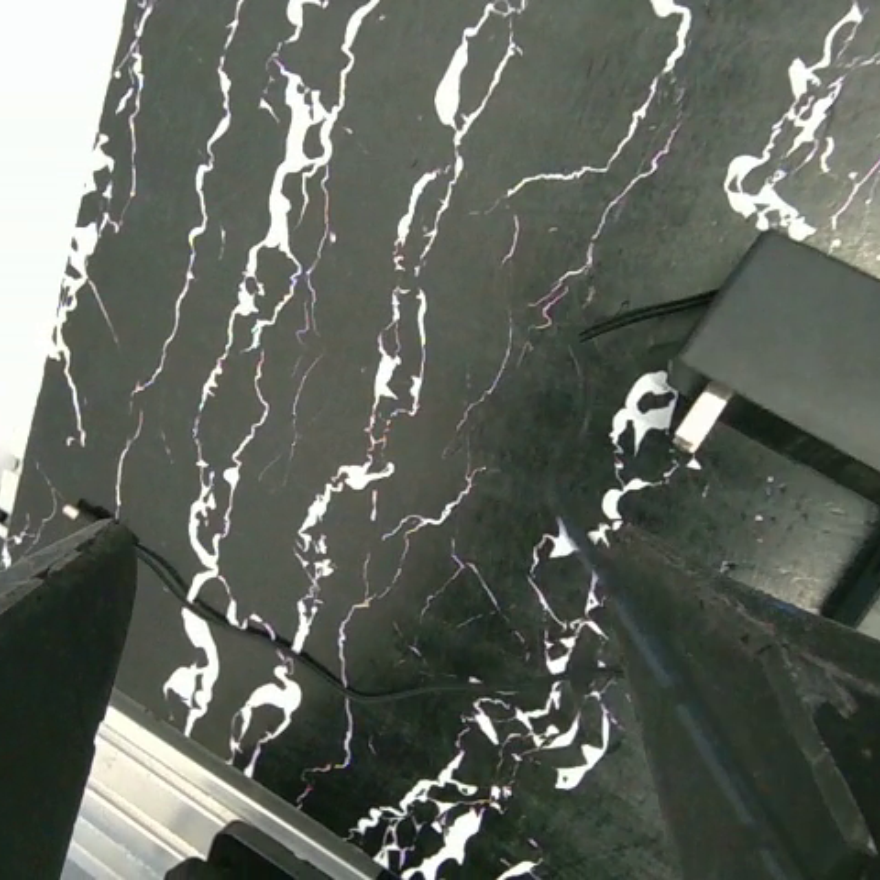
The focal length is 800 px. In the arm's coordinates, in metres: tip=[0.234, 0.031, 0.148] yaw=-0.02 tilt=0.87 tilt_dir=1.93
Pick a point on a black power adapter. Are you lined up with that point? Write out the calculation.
Black power adapter: at (833, 365)
Where the gripper would land if lowered straight down: (529, 469)
Gap right in the picture ≈ 0.085 m
Gap up in the picture ≈ 0.035 m
Picture right, in the arm's axes = (cos(yaw), sin(yaw)) = (cos(-0.02), sin(-0.02)) = (1.000, -0.020)
Picture up, in the arm's axes = (-sin(yaw), cos(yaw)) = (0.020, 1.000)
Move = gap right × picture right + gap up × picture up = 0.085 × (1.000, -0.020) + 0.035 × (0.020, 1.000) = (0.086, 0.033) m
New position = tip + move = (0.234, 0.031) + (0.086, 0.033) = (0.320, 0.064) m
Distance to move = √(0.086² + 0.033²) = 0.092 m
Lined up (within 0.02 m)? 0.092 ≥ 0.02, so no
